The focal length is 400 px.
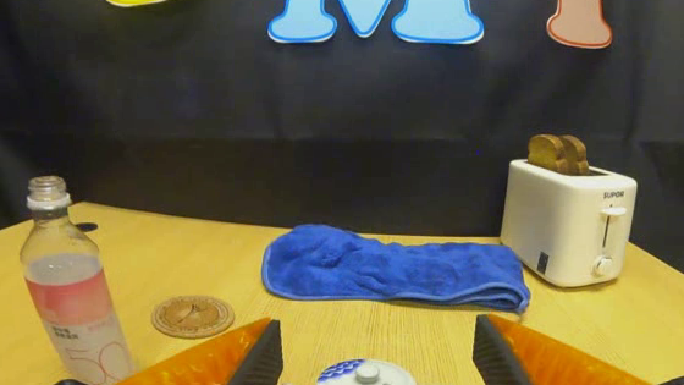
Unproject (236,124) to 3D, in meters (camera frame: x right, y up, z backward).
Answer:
(-0.180, 0.127, -0.631)

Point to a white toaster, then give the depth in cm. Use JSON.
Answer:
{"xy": [579, 221], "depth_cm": 39.8}

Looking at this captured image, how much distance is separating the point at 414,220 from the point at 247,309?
0.342 meters

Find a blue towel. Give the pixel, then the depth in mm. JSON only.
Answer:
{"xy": [390, 268], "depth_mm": 471}

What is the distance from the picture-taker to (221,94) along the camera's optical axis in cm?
62.0

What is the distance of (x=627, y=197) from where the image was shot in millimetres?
380

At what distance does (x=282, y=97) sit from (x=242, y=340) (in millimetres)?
537

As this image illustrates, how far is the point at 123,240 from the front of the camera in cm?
57.9

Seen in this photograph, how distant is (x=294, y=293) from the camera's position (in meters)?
0.444

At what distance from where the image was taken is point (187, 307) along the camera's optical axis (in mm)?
396

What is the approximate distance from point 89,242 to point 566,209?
47.3 centimetres

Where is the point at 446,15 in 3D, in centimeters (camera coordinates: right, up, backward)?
(16.2, 31.7, -54.3)

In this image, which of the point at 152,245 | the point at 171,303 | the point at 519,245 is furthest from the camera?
the point at 152,245

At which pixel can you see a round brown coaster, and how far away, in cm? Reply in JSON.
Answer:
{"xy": [191, 314], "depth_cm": 38.0}

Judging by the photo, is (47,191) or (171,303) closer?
(47,191)

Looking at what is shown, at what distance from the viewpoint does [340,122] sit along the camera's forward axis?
2.010 ft

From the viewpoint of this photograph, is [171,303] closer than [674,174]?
Yes

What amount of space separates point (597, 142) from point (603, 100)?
0.282 ft

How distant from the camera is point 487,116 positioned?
585mm

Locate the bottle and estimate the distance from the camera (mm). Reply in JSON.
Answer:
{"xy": [76, 301], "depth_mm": 196}

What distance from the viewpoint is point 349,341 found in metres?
0.353
